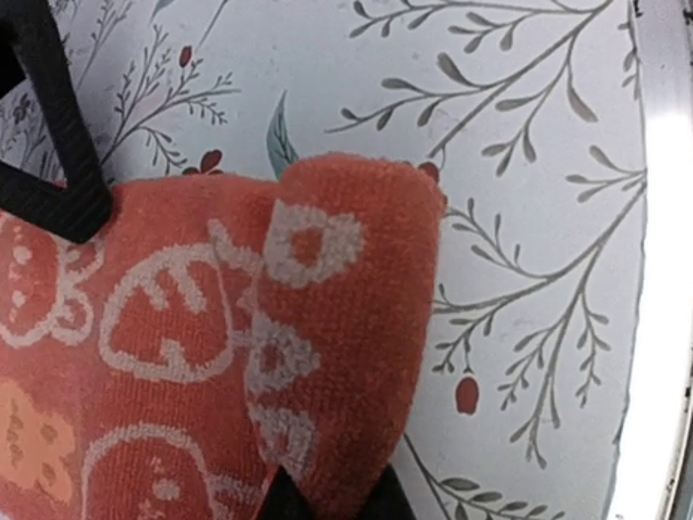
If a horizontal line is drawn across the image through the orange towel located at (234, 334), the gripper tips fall below it.
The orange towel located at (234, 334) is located 4 centimetres from the end effector's fingertips.
